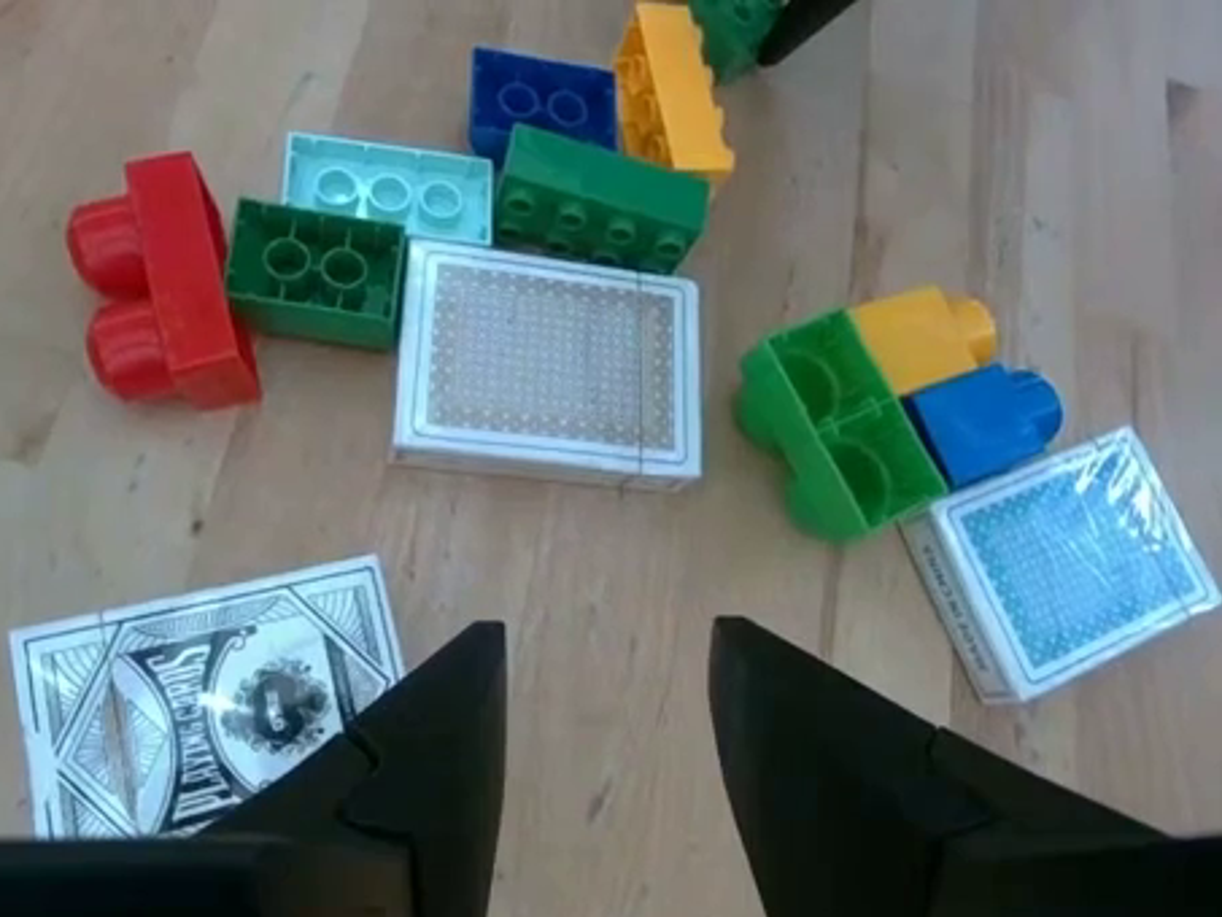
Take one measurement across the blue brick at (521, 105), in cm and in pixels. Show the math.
Real size ≈ 4.7 cm
Edges: (470, 105), (613, 105)
Size in pixels = 613 − 470 = 143 px
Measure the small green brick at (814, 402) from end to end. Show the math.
Real size ≈ 6.2 cm
Edges: (777, 336), (882, 524)
Size in pixels = √((882 − 777)² + (524 − 336)²) = 215 px
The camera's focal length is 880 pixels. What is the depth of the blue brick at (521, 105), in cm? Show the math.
Depth = focal length × real size ÷ size in pixels = 880 × 4.7 ÷ 143 = 28.9 cm
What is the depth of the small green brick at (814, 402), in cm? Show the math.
Depth = focal length × real size ÷ size in pixels = 880 × 6.2 ÷ 215 = 25.4 cm
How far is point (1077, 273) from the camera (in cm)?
33.6
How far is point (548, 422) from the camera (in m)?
0.25
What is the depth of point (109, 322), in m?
0.23
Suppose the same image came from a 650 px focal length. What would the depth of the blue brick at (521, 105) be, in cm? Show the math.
Depth = focal length × real size ÷ size in pixels = 650 × 4.7 ÷ 143 = 21.4 cm
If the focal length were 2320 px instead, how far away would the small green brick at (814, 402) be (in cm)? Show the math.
Depth = focal length × real size ÷ size in pixels = 2320 × 6.2 ÷ 215 = 66.9 cm
